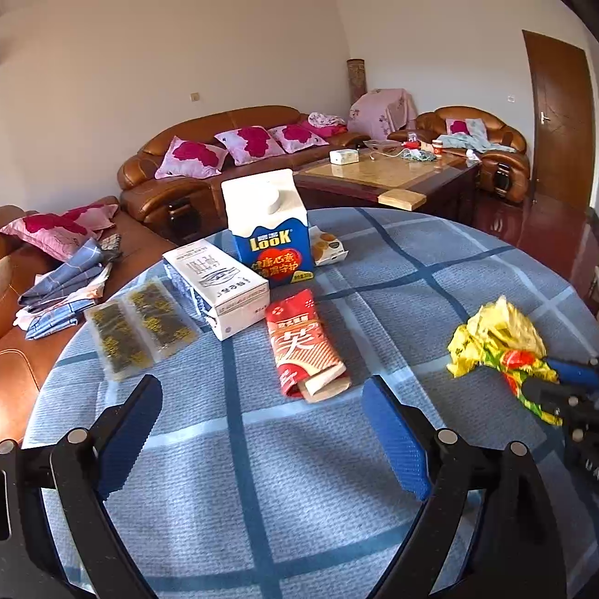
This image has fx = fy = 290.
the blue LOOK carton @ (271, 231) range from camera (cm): 25.3
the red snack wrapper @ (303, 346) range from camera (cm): 19.3
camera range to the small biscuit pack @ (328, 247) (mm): 289
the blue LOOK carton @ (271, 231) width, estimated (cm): 7.1
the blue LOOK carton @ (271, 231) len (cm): 10.9
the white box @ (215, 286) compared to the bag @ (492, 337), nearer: bag
